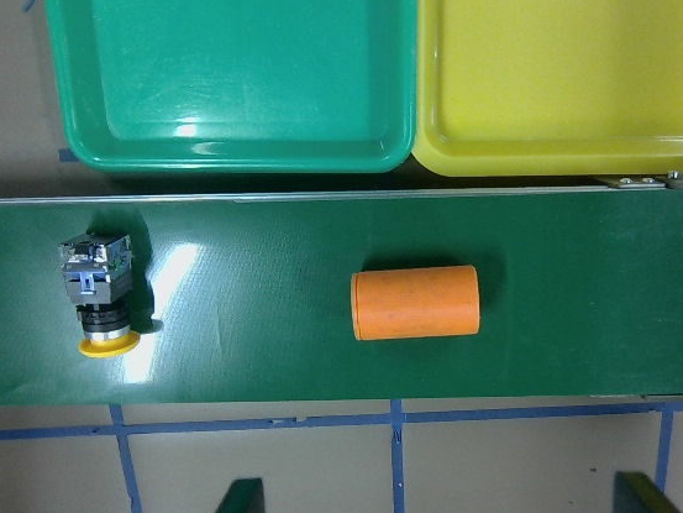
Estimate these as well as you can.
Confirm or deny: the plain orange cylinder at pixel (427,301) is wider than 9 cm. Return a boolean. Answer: False
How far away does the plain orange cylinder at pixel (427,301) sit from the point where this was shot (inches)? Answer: Estimated at 14.5 in.
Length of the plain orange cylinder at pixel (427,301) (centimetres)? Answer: close to 8.1 cm
